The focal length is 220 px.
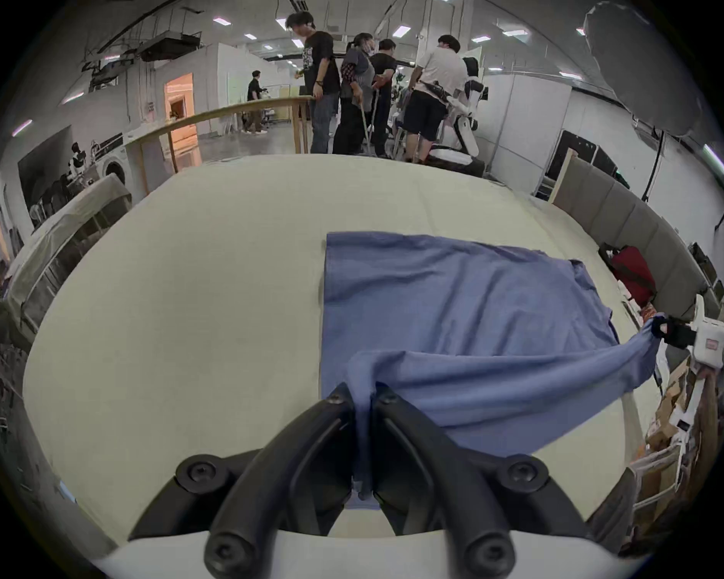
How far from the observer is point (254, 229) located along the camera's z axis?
365 mm

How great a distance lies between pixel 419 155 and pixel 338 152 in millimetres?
886

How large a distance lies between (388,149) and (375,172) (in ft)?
7.172

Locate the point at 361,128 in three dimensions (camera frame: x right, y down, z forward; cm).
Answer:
(-0.6, -153.9, 171.7)

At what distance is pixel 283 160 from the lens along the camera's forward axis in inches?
28.11

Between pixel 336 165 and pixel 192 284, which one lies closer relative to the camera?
pixel 192 284

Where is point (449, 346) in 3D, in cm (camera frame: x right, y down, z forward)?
(9.4, 6.1, 21.6)

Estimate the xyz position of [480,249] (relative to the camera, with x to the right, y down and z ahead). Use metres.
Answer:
(0.200, -0.068, 0.331)

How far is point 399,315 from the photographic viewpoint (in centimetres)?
24.1

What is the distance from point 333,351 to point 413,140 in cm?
241.4

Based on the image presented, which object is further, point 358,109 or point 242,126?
point 242,126

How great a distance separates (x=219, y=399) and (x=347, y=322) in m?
0.161

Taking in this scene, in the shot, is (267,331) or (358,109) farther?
(358,109)

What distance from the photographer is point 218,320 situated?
8.98 inches

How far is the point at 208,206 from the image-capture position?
0.437m

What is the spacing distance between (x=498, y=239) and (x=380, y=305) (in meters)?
0.370

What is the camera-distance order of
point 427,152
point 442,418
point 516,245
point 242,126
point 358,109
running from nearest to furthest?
point 442,418, point 516,245, point 358,109, point 427,152, point 242,126

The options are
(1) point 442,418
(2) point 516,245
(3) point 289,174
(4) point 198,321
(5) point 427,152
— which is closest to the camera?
(1) point 442,418

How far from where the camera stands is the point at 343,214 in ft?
1.383

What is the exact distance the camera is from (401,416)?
0.255 ft

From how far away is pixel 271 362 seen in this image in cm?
20.2

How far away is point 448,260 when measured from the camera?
0.307 m

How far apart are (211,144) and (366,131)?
468.3cm
